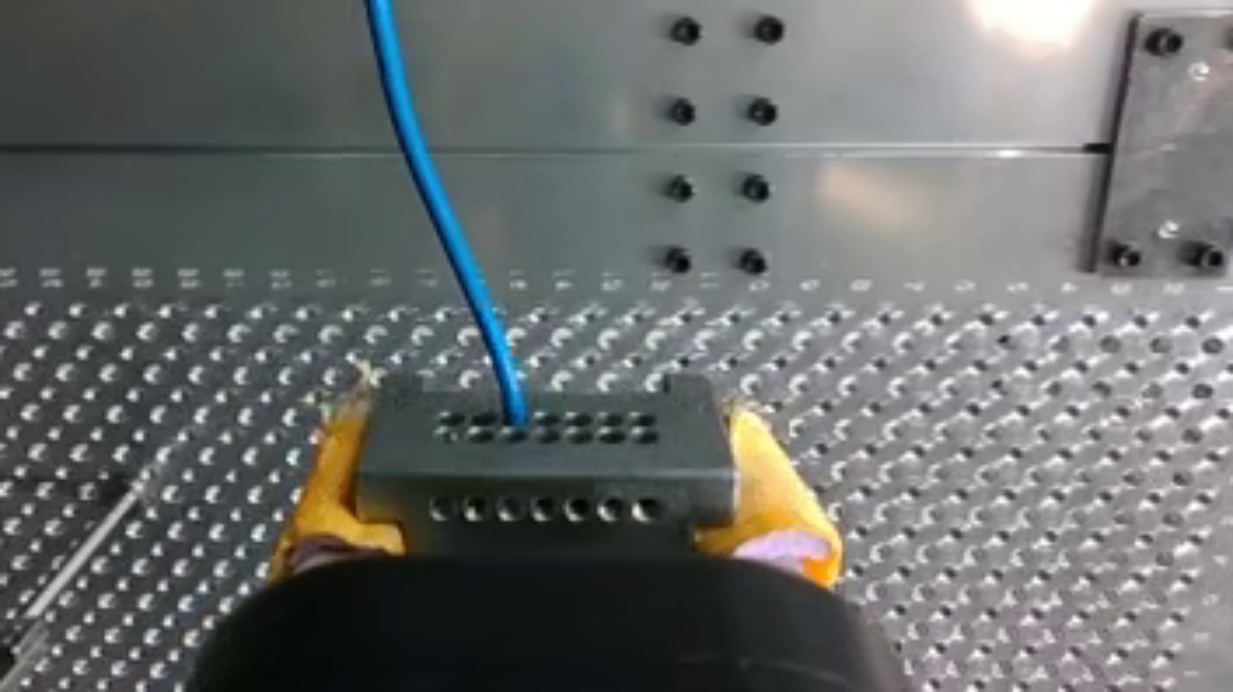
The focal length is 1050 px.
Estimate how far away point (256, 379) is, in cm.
46.3
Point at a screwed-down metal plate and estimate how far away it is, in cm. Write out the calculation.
Pixel: (1196, 61)
Opposite edges: (1165, 272), (1207, 14)
Apparent size = sqrt((1207 - 1165)**2 + (272 - 14)**2) = 261 px
True size ~ 9.7 cm
Depth = focal length * true size / apparent size = 1050 * 9.7 / 261 = 39.0 cm
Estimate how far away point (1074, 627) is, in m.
0.472
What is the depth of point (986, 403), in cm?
43.9
